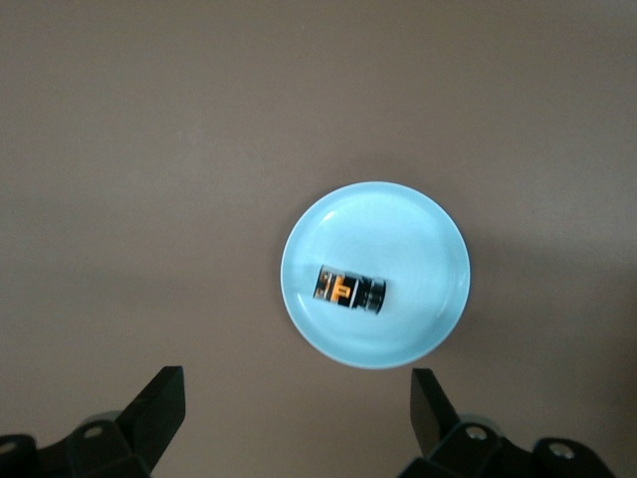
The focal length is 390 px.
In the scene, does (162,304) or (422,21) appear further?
(162,304)

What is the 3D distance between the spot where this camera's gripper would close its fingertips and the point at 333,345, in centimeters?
23.8

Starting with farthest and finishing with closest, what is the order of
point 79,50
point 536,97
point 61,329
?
point 61,329 > point 79,50 > point 536,97

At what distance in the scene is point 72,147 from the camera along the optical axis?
1.341 feet

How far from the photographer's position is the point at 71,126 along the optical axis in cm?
40.7

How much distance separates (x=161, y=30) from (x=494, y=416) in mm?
529

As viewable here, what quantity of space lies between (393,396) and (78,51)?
1.614 feet

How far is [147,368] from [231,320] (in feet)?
0.37

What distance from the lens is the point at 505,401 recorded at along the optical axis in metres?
0.40

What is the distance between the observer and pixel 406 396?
1.339ft

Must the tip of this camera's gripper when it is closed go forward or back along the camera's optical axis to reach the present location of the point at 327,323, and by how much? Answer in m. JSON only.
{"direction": "forward", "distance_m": 0.237}

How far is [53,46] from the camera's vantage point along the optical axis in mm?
401

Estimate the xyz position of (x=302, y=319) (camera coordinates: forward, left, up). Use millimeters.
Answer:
(396, 20, -78)

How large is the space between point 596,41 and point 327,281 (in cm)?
34.3

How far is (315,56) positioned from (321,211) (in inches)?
6.11

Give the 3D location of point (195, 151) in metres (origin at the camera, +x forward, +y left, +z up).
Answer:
(0.400, 0.131, 0.095)

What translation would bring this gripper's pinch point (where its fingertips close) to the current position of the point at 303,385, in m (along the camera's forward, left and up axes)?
(0.250, 0.010, -0.091)

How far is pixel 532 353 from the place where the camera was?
39.5 centimetres

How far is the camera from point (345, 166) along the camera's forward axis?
39.2cm

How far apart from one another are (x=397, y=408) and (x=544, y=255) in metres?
0.22

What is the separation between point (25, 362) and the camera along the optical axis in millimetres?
433

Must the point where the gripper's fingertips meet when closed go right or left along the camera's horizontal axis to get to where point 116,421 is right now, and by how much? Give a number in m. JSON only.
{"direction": "left", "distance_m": 0.051}

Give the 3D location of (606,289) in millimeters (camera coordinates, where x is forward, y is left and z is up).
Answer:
(384, -287, -46)

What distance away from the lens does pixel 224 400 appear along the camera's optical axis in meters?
0.42

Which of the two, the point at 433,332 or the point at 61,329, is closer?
the point at 433,332

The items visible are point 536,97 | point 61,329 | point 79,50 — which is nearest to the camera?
point 536,97
